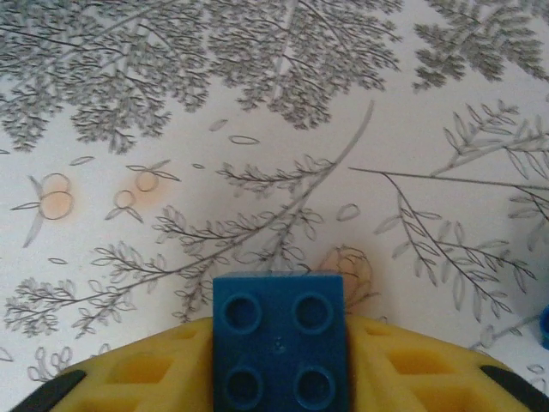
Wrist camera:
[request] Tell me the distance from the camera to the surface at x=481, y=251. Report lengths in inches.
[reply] 3.8 inches
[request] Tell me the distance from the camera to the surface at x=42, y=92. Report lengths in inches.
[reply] 4.4 inches
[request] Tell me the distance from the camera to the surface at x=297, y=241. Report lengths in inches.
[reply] 3.9 inches
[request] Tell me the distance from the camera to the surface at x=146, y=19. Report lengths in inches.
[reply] 4.4 inches
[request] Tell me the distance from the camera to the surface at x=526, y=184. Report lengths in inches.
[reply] 3.8 inches
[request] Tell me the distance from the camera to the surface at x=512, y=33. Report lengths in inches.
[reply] 4.1 inches
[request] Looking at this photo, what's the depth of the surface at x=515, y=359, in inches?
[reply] 3.6 inches
